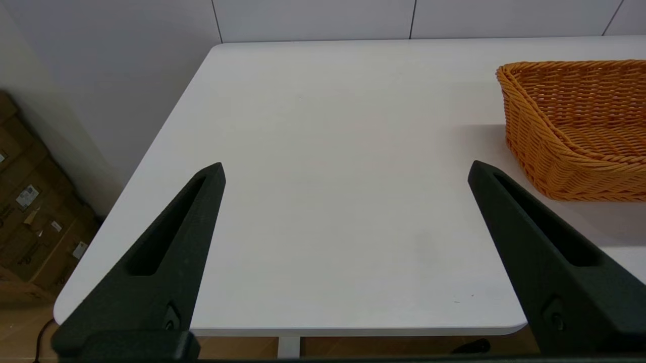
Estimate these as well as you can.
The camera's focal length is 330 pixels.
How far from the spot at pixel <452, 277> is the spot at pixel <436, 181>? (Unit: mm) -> 128
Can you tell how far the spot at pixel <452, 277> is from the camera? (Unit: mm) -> 306
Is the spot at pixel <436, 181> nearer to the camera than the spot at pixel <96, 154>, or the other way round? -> spot at pixel <436, 181>
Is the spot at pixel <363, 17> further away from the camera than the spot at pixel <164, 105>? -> no
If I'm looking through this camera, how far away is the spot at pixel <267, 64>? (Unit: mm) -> 611
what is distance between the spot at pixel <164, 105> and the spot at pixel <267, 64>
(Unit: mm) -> 331
